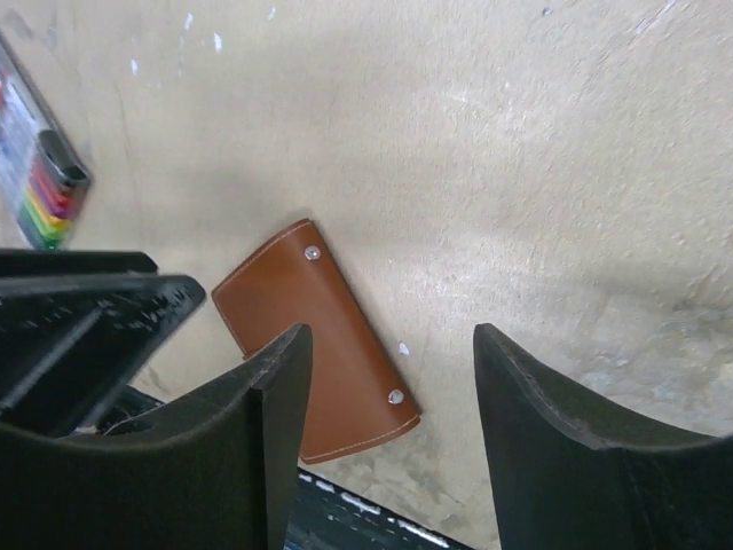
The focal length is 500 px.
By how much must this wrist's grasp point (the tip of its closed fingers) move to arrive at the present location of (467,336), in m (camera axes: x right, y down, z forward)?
(0.033, 0.007, 0.049)

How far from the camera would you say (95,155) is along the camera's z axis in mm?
327

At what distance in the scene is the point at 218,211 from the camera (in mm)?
269

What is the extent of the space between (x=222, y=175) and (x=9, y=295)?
124mm

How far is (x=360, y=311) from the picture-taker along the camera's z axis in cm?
22.3

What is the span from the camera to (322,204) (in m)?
0.22

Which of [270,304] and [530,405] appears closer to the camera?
[530,405]

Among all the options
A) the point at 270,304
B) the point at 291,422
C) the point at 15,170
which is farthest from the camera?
the point at 15,170

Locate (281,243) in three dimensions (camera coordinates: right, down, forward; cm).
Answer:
(-3.7, -1.4, 22.2)

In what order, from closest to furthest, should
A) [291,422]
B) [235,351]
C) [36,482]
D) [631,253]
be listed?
[36,482], [291,422], [631,253], [235,351]

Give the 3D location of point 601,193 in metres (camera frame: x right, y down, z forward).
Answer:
(0.074, -0.026, 0.153)

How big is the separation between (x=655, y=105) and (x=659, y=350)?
0.249 ft

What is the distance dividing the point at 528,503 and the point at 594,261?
0.10m

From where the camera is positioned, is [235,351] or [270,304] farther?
[235,351]

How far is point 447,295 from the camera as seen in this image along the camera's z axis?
0.20 metres

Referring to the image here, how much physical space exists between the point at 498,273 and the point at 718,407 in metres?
0.08

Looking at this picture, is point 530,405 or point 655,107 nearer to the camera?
point 530,405

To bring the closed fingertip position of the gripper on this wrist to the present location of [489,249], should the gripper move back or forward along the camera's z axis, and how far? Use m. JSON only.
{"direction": "forward", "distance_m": 0.032}

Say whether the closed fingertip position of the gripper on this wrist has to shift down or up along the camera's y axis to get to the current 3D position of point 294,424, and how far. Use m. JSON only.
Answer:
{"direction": "down", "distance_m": 0.019}

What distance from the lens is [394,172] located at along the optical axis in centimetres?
19.7

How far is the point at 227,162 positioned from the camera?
0.25m

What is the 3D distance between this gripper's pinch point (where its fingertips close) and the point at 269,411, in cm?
5.6

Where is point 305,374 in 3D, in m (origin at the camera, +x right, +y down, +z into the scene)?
(-0.017, 0.027, 0.139)

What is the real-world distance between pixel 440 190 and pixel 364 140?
39 mm

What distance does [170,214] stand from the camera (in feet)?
0.98

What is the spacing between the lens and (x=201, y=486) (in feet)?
0.22
